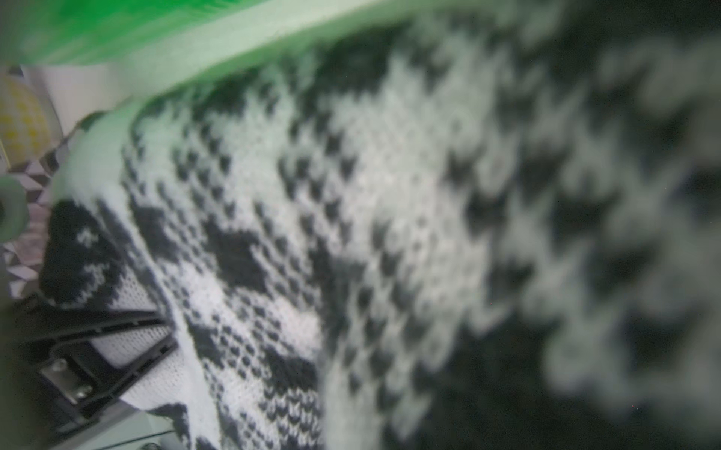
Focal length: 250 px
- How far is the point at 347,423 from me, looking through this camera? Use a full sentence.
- The camera is separated from the point at 347,423 by 7.2 cm.
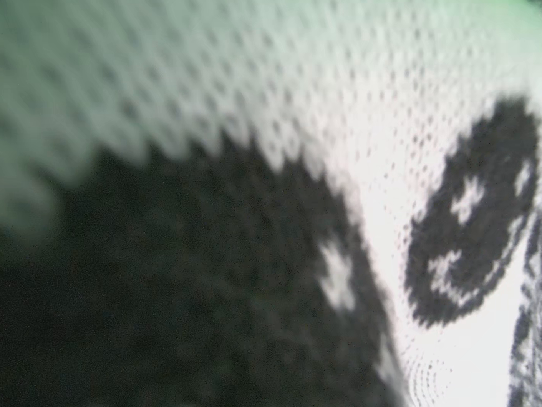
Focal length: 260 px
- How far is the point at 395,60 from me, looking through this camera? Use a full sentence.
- The camera is separated from the point at 395,60 by 5.4 cm.
